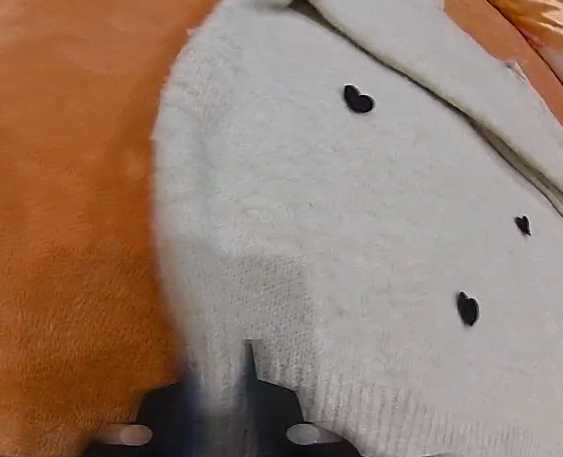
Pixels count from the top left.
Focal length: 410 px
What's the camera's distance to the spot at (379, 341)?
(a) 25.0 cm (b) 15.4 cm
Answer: b
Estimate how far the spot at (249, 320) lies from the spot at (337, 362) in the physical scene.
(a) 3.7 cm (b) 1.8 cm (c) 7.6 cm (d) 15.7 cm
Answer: a
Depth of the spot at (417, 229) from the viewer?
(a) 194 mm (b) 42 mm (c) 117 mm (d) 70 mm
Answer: a
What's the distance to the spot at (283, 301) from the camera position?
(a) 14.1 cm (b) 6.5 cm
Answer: a
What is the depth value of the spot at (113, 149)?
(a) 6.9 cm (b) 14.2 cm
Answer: b
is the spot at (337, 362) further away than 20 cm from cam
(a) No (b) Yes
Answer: a
